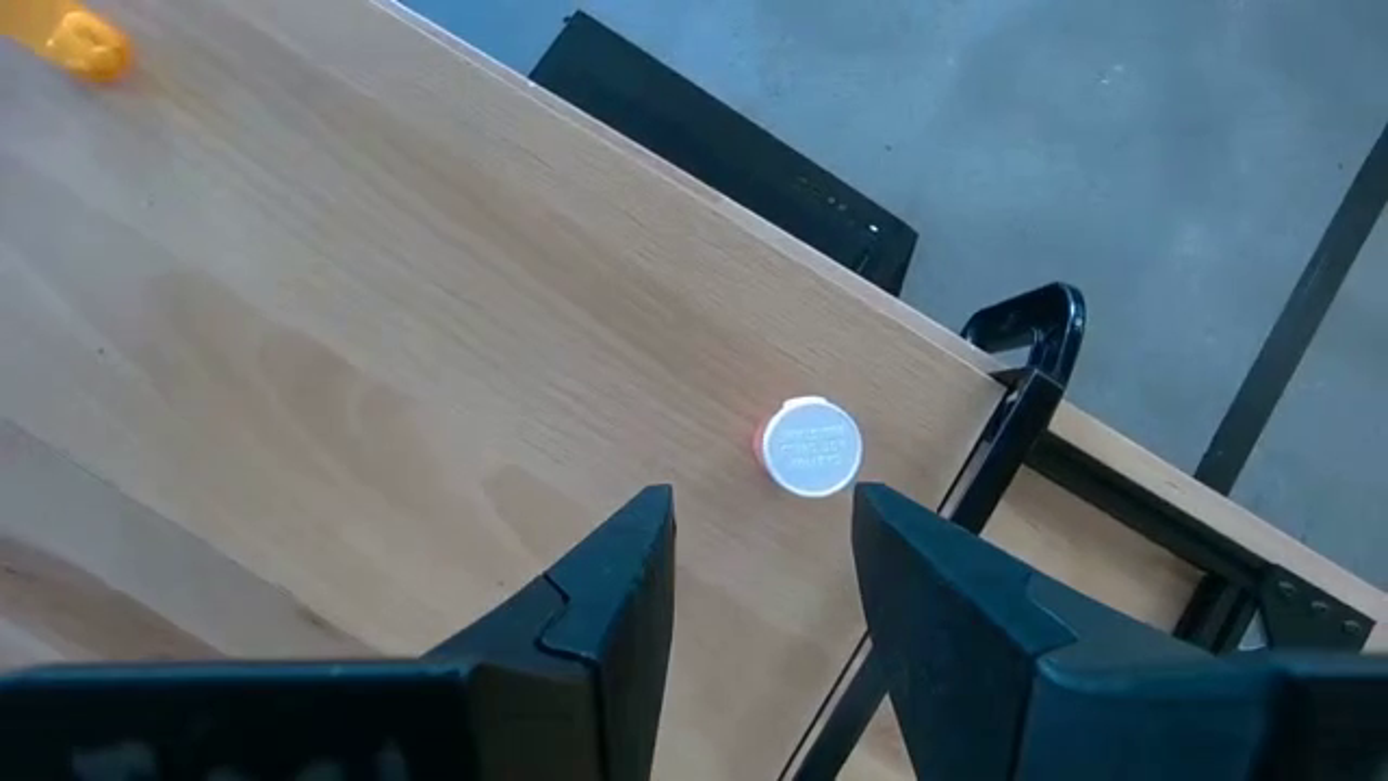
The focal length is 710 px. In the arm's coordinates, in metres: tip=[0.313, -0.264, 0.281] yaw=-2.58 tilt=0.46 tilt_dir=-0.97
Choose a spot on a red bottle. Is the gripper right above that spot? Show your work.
Red bottle: pixel (814, 452)
Going straight down, the gripper lands at: (744, 483)
Error right in the image ≈ 0.016 m
Error up in the image ≈ 0.011 m
Image right, in the arm's axes = (cos(yaw), sin(yaw)) = (cos(-2.58), sin(-2.58)) = (-0.846, -0.533)
Image up, in the arm's axes = (-sin(yaw), cos(yaw)) = (0.533, -0.846)
Move = error right * image right + error up * image up = 0.016 * (-0.846, -0.533) + 0.011 * (0.533, -0.846) = (-0.008, -0.018) m
New position = tip + move = (0.313, -0.264) + (-0.008, -0.018) = (0.305, -0.282) m
Distance to move = sqrt((-0.008)^2 + (-0.018)^2) = 0.01970 m
Lined up (within 0.02 m)? 0.01970 < 0.02, so yes
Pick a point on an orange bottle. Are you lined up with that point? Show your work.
Orange bottle: pixel (90, 44)
Going straight down, the gripper lands at: (744, 483)
Error right in the image ≈ -0.227 m
Error up in the image ≈ 0.150 m
Image right, in the arm's axes = (cos(yaw), sin(yaw)) = (cos(-2.58), sin(-2.58)) = (-0.846, -0.533)
Image up, in the arm's axes = (-sin(yaw), cos(yaw)) = (0.533, -0.846)
Move = error right * image right + error up * image up = -0.227 * (-0.846, -0.533) + 0.150 * (0.533, -0.846) = (0.272, -0.006) m
New position = tip + move = (0.313, -0.264) + (0.272, -0.006) = (0.585, -0.270) m
Distance to move = sqrt(0.272^2 + (-0.006)^2) = 0.272 m
Lined up (within 0.02 m)? 0.272 >= 0.02, so no
